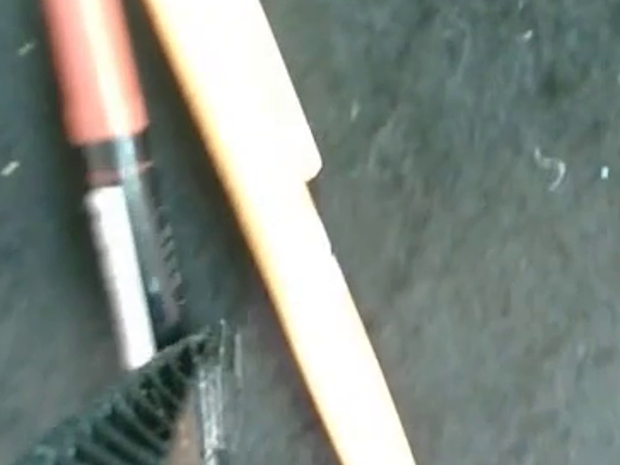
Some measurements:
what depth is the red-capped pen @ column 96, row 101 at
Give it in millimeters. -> Measured from the camera, the red-capped pen @ column 96, row 101 is 124 millimetres away.
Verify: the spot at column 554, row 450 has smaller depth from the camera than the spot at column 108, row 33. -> no
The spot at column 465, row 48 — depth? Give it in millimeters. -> From the viewpoint of this photo, the spot at column 465, row 48 is 142 millimetres away.
